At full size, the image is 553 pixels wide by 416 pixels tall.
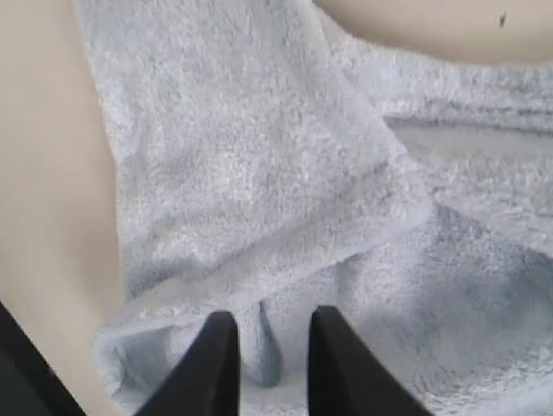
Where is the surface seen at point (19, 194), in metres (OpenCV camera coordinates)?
(-0.188, -0.010, 0.431)

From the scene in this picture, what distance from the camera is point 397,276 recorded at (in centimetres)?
23.1

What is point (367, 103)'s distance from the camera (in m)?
0.207

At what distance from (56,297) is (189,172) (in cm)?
19.2

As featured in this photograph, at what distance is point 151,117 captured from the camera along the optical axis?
0.970 ft

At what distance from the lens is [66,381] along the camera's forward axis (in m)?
0.436

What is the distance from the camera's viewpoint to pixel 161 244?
0.967 ft

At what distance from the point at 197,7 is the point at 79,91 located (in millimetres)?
125

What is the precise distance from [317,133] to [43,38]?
254mm

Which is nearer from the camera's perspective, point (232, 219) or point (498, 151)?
point (498, 151)

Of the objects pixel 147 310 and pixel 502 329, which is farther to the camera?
pixel 147 310

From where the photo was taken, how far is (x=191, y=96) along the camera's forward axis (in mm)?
279

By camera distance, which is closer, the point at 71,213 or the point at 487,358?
the point at 487,358

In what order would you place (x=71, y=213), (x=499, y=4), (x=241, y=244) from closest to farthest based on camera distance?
(x=499, y=4) < (x=241, y=244) < (x=71, y=213)

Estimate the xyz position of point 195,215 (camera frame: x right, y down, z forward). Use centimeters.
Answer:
(-4.1, 0.4, 29.5)

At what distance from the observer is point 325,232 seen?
8.97 inches

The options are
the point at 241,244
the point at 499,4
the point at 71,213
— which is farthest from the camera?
the point at 71,213

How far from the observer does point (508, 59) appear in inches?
7.66

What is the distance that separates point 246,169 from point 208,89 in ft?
0.138

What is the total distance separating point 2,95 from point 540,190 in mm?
386

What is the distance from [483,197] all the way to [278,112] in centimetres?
9.1

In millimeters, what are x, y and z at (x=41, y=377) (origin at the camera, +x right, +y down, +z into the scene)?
(-208, 149, 526)

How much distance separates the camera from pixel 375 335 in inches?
9.48
